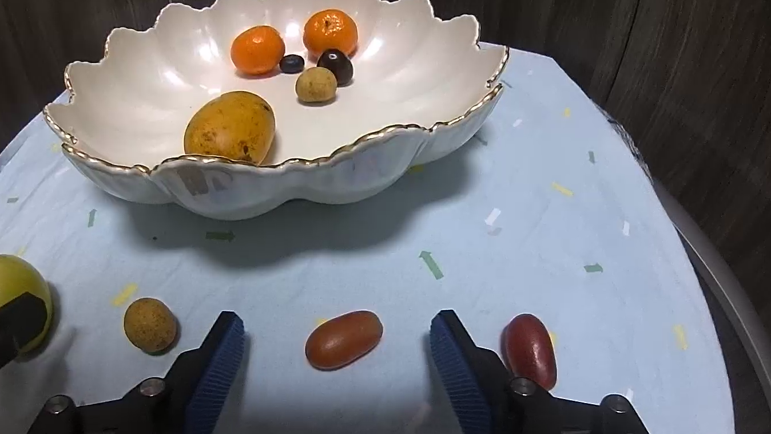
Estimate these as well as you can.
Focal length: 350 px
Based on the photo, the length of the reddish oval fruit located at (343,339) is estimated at 3.1 cm.
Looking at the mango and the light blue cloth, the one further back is the mango.
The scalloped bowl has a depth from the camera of 12.0 cm.
